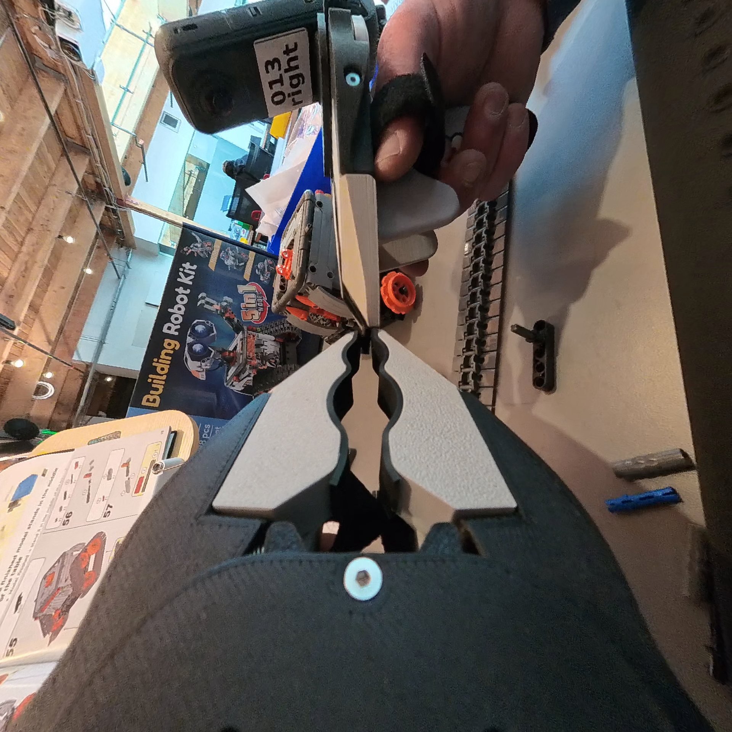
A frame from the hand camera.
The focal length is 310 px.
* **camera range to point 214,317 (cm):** 43
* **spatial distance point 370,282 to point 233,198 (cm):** 366
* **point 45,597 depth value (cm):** 26
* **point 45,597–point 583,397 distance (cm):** 44
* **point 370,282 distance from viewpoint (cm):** 14
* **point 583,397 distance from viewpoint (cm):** 15
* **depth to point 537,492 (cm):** 7
